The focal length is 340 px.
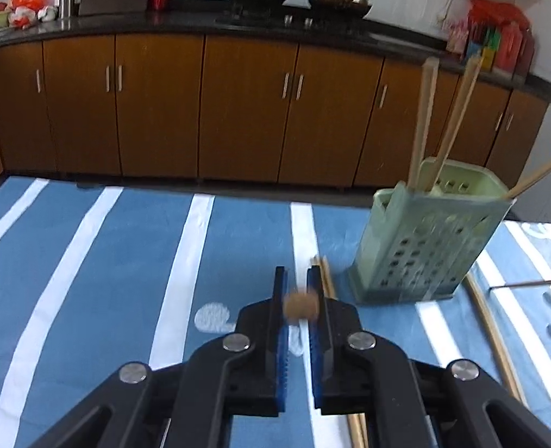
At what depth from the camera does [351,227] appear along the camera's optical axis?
439 mm

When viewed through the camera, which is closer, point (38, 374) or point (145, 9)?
point (38, 374)

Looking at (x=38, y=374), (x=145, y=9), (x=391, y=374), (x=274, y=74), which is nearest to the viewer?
(x=391, y=374)

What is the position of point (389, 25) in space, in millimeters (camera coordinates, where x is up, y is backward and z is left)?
(1166, -1641, -668)

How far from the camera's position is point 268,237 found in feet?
1.322

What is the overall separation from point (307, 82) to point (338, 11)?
41.9 centimetres

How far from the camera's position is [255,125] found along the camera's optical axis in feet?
4.635

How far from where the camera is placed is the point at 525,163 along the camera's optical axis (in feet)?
5.426

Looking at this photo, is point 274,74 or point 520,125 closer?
point 274,74

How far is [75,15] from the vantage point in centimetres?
137.7

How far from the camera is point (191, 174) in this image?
1539 mm

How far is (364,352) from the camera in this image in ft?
0.240

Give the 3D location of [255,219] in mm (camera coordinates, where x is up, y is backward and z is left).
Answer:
(6, -426, 26)

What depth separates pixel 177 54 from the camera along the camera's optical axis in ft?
3.863

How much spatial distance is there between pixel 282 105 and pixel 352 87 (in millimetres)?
317

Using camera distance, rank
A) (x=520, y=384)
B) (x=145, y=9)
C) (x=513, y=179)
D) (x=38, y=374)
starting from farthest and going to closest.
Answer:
(x=513, y=179) > (x=145, y=9) > (x=520, y=384) > (x=38, y=374)

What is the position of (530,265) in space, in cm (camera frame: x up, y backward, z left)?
(-7.6, -41.4, -40.1)

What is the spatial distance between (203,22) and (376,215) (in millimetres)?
1285

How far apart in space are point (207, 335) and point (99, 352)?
0.101 m

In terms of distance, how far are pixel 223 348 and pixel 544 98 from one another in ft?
7.137

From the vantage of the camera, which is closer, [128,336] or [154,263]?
[128,336]

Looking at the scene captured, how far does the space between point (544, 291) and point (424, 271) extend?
10.06 inches

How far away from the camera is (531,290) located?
370 millimetres
